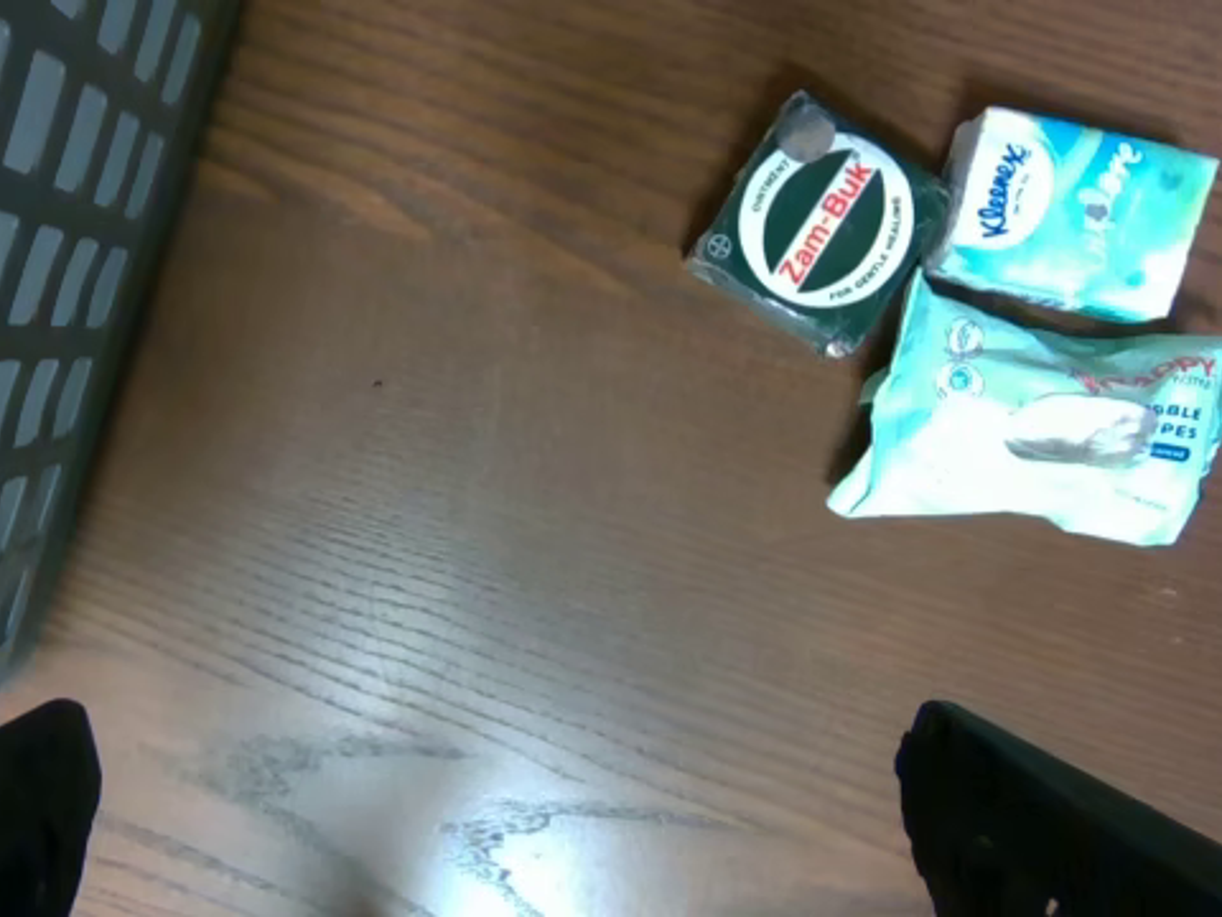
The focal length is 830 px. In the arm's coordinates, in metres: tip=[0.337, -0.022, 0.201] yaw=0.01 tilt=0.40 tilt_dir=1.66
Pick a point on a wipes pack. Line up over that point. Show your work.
Wipes pack: pixel (1047, 424)
Spot straight below the gripper: (507, 517)
Error right in the picture: about 0.170 m
Error up in the picture: about 0.036 m
Picture right, in the arm's axes = (cos(yaw), sin(yaw)) = (cos(0.01), sin(0.01)) = (1.000, 0.010)
Picture up, in the arm's axes = (-sin(yaw), cos(yaw)) = (-0.010, 1.000)
Move = error right * picture right + error up * picture up = 0.170 * (1.000, 0.010) + 0.036 * (-0.010, 1.000) = (0.170, 0.038) m
New position = tip + move = (0.337, -0.022) + (0.170, 0.038) = (0.507, 0.016) m
Length of the move = sqrt(0.170^2 + 0.038^2) = 0.174 m
Already lined up (within 0.02 m)? 0.174 >= 0.02, so no
